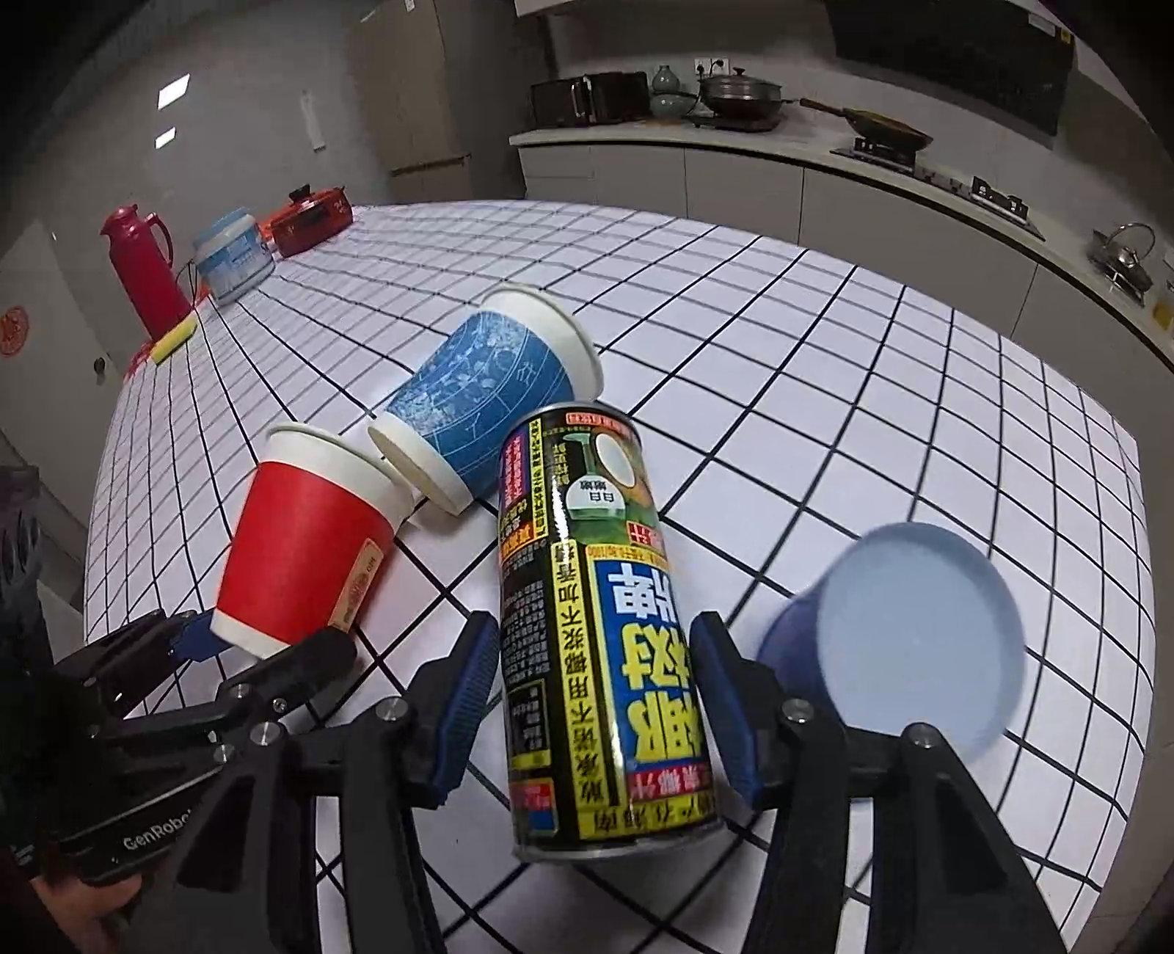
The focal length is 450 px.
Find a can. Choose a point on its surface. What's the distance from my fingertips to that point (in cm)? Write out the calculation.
Where the fingertips would meet: pixel (594, 628), depth ≈ 12.9 cm
Can: pixel (599, 624), depth ≈ 10.1 cm
Forward = object depth - fingertip depth = 10.1 - 12.9 = -2.8 cm
Right of the fingertips ≈ 0.1 cm
Down from the fingertips ≈ -0.9 cm
Straight-line distance = √(forward² + right² + down²) = √((-2.8)² + 0.1² + (-0.9)²) = 2.9 cm
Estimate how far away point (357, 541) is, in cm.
14.1
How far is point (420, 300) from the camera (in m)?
0.332
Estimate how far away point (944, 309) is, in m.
0.250
